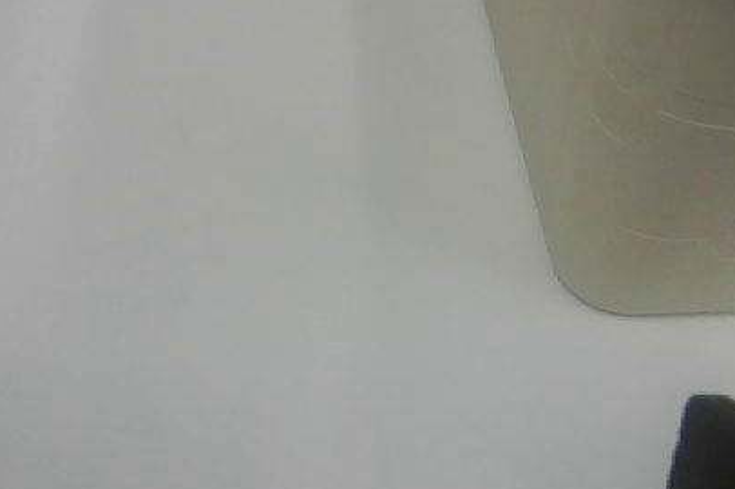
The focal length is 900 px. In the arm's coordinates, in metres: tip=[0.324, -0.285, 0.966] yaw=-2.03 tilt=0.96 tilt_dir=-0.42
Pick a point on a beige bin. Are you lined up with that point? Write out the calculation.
Beige bin: at (676, 129)
Going straight down, the gripper lands: below the picture
Error right in the picture: about 0.123 m
Error up in the picture: about 0.161 m
Picture right, in the arm's axes = (cos(yaw), sin(yaw)) = (cos(-2.03), sin(-2.03)) = (-0.443, -0.896)
Picture up, in the arm's axes = (-sin(yaw), cos(yaw)) = (0.896, -0.443)
Move = error right * picture right + error up * picture up = 0.123 * (-0.443, -0.896) + 0.161 * (0.896, -0.443) = (0.090, -0.182) m
Goal = tip + move = (0.324, -0.285) + (0.090, -0.182) = (0.414, -0.467) m
Length of the move = sqrt(0.090^2 + (-0.182)^2) = 0.203 m
Lined up (within 0.02 m)? 0.203 >= 0.02, so no
